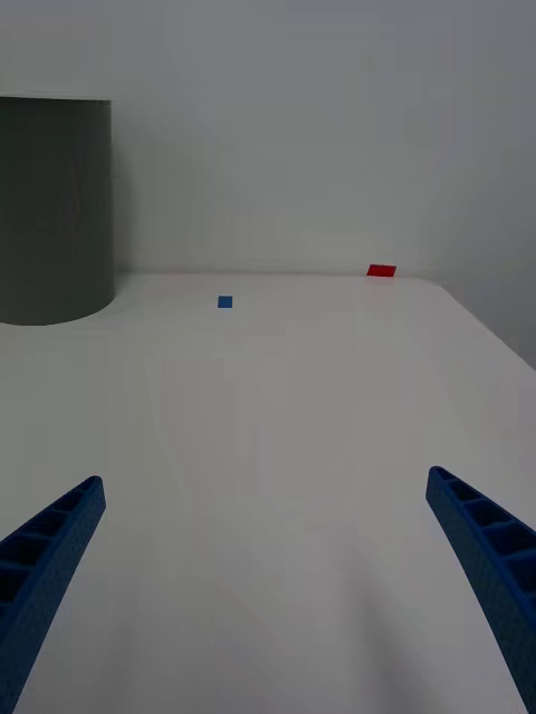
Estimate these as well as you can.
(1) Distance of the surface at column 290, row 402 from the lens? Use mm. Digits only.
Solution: 399
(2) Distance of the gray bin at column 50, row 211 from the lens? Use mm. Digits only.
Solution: 440
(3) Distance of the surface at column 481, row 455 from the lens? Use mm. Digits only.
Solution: 351
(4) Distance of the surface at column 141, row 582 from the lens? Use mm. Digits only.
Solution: 243
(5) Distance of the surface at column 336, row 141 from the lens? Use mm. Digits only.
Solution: 588
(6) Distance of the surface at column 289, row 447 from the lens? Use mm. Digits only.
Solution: 346
